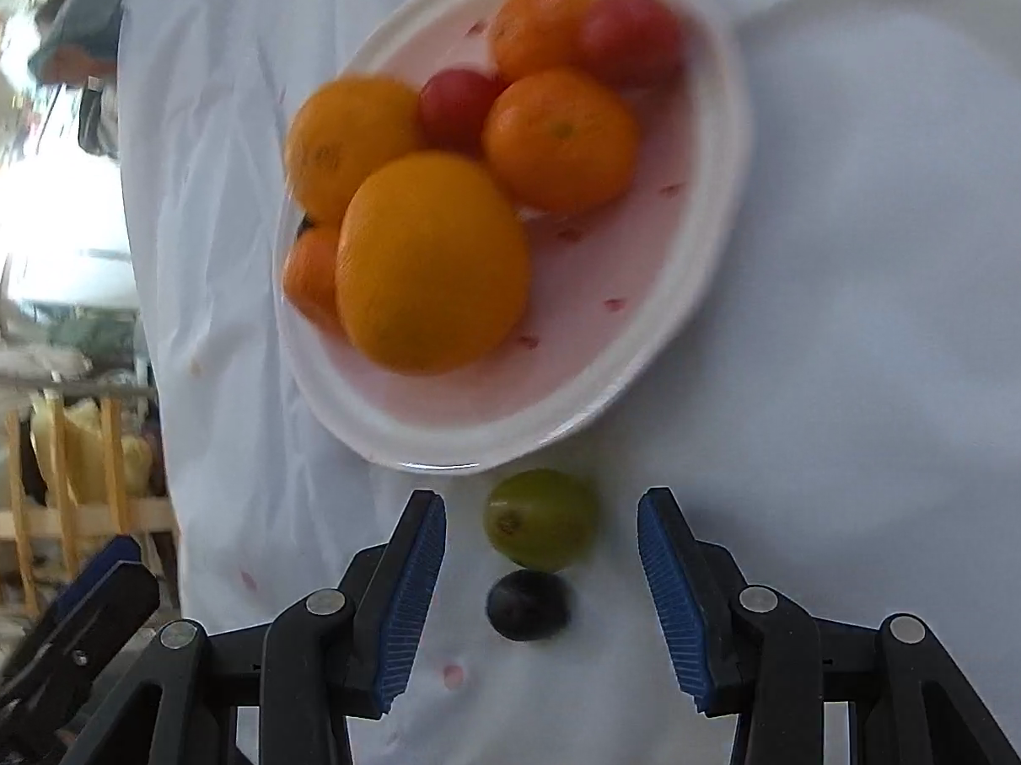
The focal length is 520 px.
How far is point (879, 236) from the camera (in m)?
0.101
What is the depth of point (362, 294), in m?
0.132
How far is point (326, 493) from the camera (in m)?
0.199
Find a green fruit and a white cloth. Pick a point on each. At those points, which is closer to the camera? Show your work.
Green fruit: pixel (540, 512), depth ~ 13.5 cm
White cloth: pixel (975, 288), depth ~ 8.7 cm
Depths: 8.7 < 13.5
Closer to the camera: white cloth
